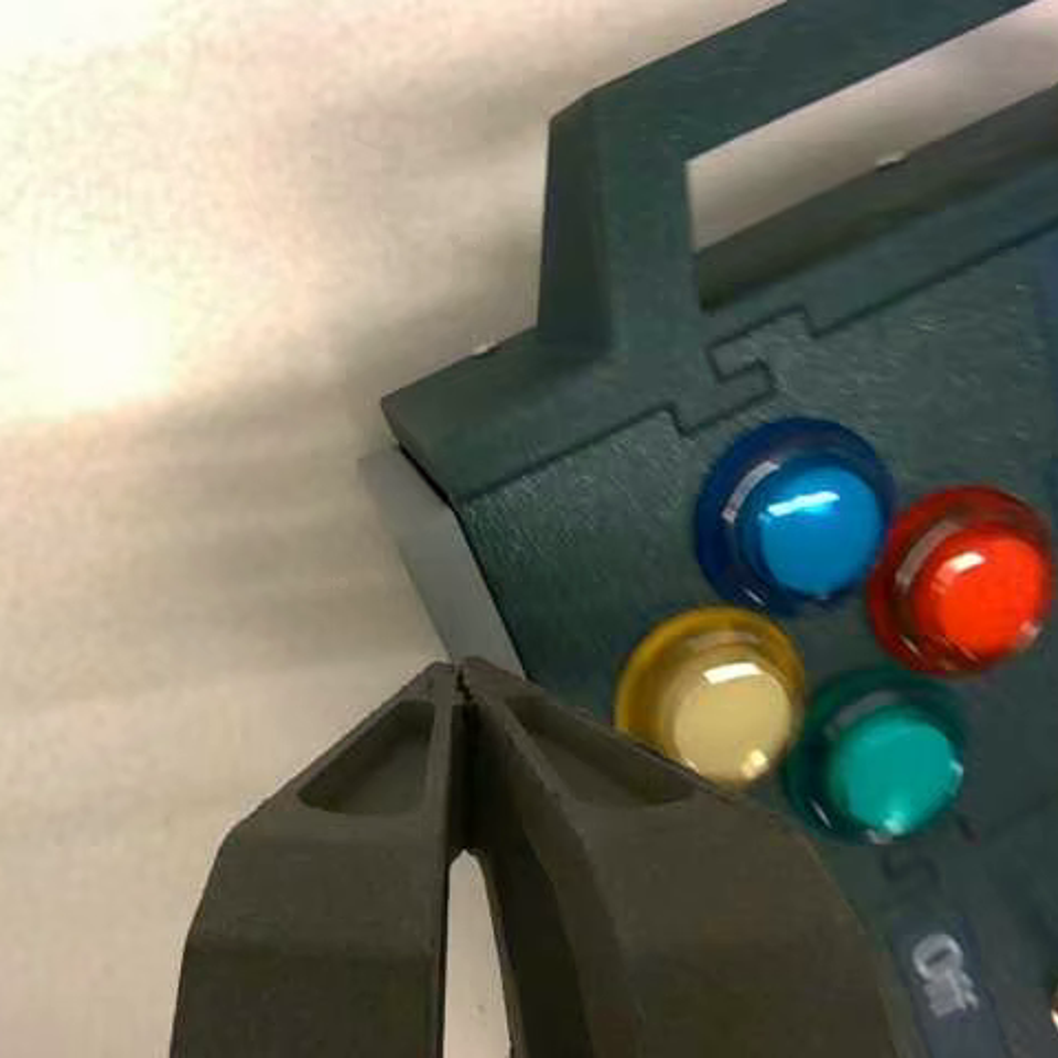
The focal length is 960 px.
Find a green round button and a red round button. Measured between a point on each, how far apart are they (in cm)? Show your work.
Green round button: at (895, 765), depth ≈ 15.9 cm
Red round button: at (959, 589), depth ≈ 15.3 cm
Difference in the image plane ≈ 3.1 cm
Depth difference = 15.9 − 15.3 = 0.6 cm
Total distance = √(difference in the image plane² + depth difference²) = √(3.1² + 0.6²) = 3.2 cm
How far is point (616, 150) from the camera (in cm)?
13.8
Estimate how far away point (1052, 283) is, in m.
0.151
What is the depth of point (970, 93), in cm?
22.9
